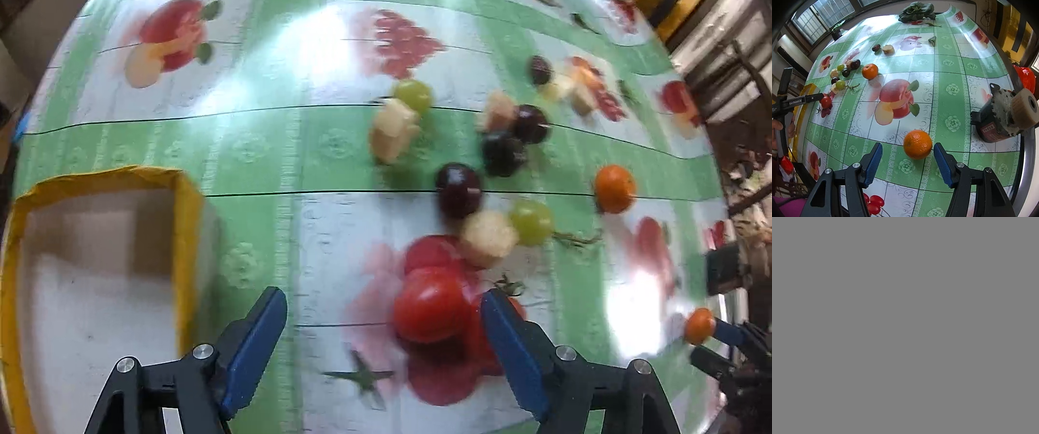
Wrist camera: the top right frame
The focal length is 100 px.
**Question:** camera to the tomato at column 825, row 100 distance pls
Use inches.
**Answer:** Maybe 7.8 inches.

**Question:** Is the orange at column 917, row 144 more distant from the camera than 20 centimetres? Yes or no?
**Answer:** No.

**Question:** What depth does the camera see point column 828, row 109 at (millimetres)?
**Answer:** Its depth is about 216 millimetres.

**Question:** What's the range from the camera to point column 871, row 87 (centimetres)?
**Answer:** It's about 19.8 centimetres away.

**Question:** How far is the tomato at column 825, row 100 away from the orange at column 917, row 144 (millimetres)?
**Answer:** Roughly 244 millimetres.

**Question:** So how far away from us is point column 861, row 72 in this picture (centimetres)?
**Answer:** It's about 22.8 centimetres away.

